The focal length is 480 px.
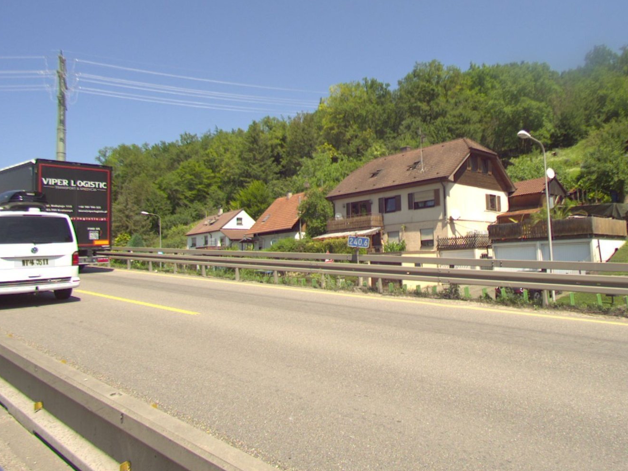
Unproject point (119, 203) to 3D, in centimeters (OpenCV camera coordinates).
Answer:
(-699, -114, 1792)

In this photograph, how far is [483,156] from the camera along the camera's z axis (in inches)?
1400

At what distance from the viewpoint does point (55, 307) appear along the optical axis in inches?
413

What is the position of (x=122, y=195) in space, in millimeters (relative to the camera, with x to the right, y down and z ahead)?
(-6942, -1428, 18088)

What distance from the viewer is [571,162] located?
53.5 m

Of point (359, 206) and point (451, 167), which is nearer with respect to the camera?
point (451, 167)

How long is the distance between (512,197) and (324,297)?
31.6 m

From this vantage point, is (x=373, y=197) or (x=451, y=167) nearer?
(x=451, y=167)

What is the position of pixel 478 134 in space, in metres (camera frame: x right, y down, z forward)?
(23.99, -14.27, 67.25)

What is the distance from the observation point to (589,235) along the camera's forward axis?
2510 cm

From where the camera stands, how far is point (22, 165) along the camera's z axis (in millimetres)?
18194

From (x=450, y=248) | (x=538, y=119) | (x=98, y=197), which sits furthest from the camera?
(x=538, y=119)

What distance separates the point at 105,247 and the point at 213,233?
184 ft

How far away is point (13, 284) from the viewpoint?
866 cm

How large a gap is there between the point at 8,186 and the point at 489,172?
103ft

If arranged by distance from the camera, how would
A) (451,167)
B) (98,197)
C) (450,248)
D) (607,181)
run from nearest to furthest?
(98,197) → (450,248) → (451,167) → (607,181)

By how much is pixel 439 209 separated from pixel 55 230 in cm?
2784

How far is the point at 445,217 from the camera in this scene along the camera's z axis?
3302 centimetres

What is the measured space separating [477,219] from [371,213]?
841cm

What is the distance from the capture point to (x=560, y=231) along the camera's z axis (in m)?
25.6

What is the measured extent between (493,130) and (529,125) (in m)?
6.35

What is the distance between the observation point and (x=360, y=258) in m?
34.3

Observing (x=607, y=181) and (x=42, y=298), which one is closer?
(x=42, y=298)
